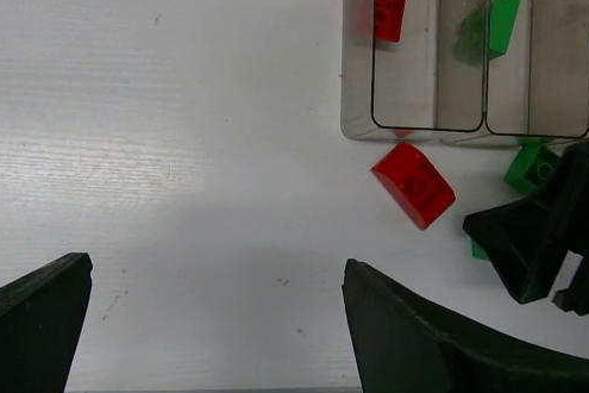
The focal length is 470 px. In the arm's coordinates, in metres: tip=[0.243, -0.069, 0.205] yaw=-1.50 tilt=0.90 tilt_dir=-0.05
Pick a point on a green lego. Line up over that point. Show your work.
Green lego: at (536, 162)
Where the gripper would land: (187, 240)
Offset right in the image: about 0.267 m
Offset up in the image: about 0.060 m
Image right, in the arm's axes = (cos(yaw), sin(yaw)) = (cos(-1.50), sin(-1.50)) = (0.071, -0.997)
Image up, in the arm's axes = (-sin(yaw), cos(yaw)) = (0.997, 0.071)
Move = offset right * image right + offset up * image up = 0.267 * (0.071, -0.997) + 0.060 * (0.997, 0.071) = (0.079, -0.262) m
Goal = tip + move = (0.243, -0.069) + (0.079, -0.262) = (0.322, -0.331) m
Length of the move = sqrt(0.079^2 + (-0.262)^2) = 0.274 m
Lined up before the move (within 0.02 m)? 0.274 >= 0.02, so no
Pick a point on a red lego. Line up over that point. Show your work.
Red lego: at (408, 175)
Where the gripper would land: (187, 240)
Offset right in the image: about 0.159 m
Offset up in the image: about 0.048 m
Image right, in the arm's axes = (cos(yaw), sin(yaw)) = (cos(-1.50), sin(-1.50)) = (0.071, -0.997)
Image up, in the arm's axes = (-sin(yaw), cos(yaw)) = (0.997, 0.071)
Move = offset right * image right + offset up * image up = 0.159 * (0.071, -0.997) + 0.048 * (0.997, 0.071) = (0.059, -0.155) m
Goal = tip + move = (0.243, -0.069) + (0.059, -0.155) = (0.302, -0.224) m
Length of the move = sqrt(0.059^2 + (-0.155)^2) = 0.166 m
Lined up before the move (within 0.02 m)? 0.166 >= 0.02, so no
